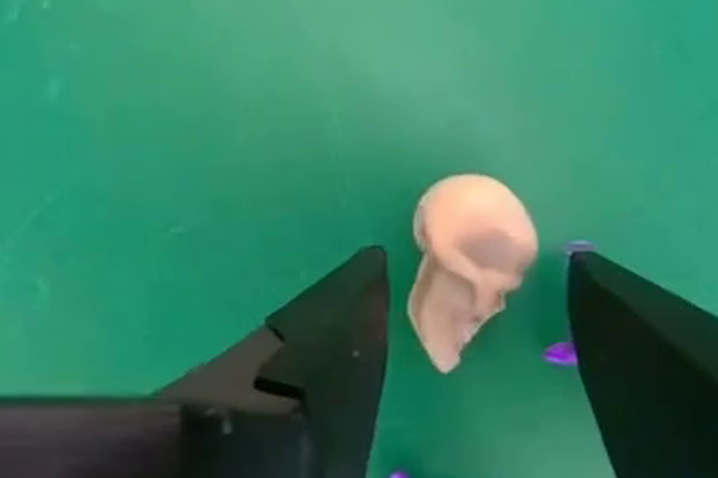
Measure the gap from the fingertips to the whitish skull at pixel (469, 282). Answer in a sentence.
Distance from the claw tips to the whitish skull at pixel (469, 282) is estimated at 0.5 centimeters.
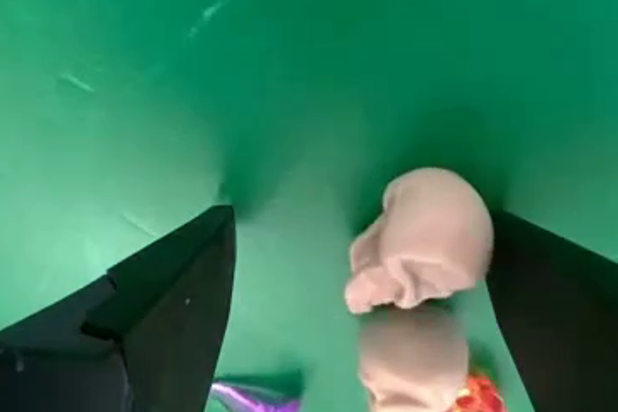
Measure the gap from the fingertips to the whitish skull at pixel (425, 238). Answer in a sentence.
Distance from the claw tips to the whitish skull at pixel (425, 238) is estimated at 2.2 centimeters.
